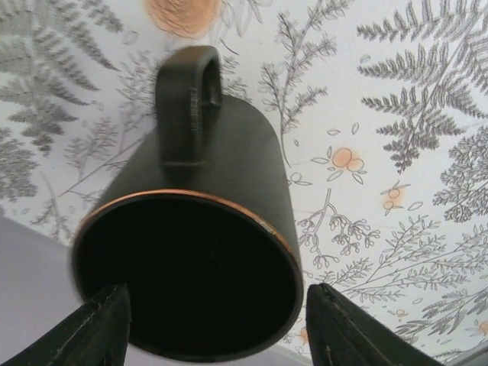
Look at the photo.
> If the robot picked up the black mug at 188,234 and carried it to the handle at 188,83, would that object end up farther from the camera or closer to it than where it started?
closer
> Which direction in the image, down or up, should the black mug at 188,234 be moved toward the handle at 188,83?
up
> Would moving right or moving left take the gripper away from the black mug at 188,234?
right
